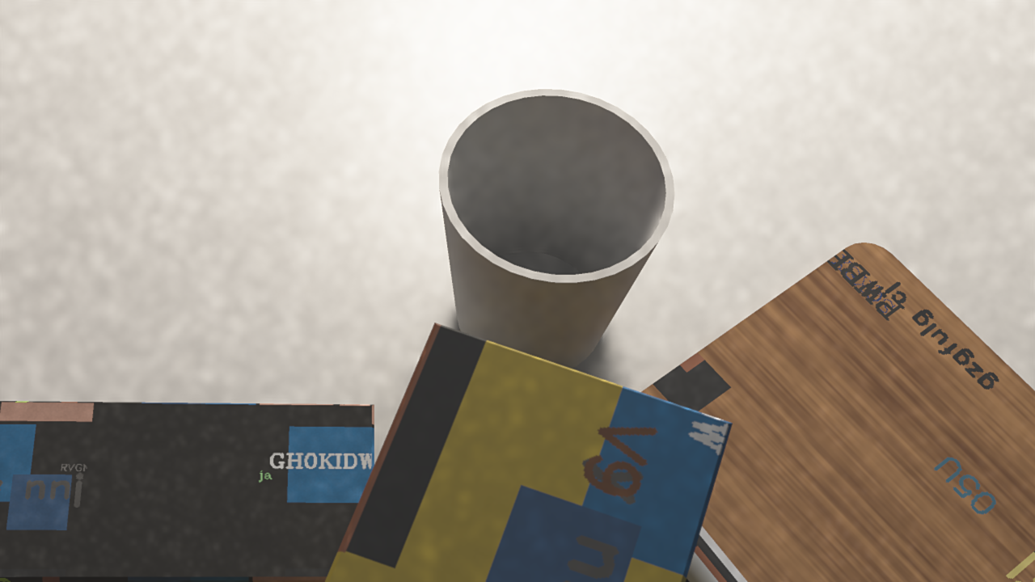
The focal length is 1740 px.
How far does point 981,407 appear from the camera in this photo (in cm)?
66.0

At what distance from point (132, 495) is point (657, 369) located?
0.218 metres

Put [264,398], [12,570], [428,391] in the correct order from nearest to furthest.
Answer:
[428,391] < [12,570] < [264,398]

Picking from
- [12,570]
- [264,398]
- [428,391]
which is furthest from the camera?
[264,398]

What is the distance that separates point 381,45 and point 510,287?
0.185m

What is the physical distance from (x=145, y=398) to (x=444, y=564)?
348mm

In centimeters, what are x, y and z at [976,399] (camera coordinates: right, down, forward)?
(17.4, 4.1, 66.2)

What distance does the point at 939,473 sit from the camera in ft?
2.110

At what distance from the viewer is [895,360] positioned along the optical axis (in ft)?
2.189

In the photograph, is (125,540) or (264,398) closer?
(125,540)

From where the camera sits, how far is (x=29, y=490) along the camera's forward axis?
0.521m

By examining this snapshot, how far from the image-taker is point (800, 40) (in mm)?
752

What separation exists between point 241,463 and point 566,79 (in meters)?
0.262

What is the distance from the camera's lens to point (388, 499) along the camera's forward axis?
30.9 cm

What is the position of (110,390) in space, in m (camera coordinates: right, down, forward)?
(-0.147, 0.036, 0.629)

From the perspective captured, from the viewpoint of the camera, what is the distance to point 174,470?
52.9cm

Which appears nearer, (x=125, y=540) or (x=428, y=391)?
(x=428, y=391)

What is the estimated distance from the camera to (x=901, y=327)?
2.216ft

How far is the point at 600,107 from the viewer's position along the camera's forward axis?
0.612 meters

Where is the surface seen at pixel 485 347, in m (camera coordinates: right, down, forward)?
(-0.006, 0.011, 0.327)

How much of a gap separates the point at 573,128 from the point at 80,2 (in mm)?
233

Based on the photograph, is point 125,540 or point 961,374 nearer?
point 125,540
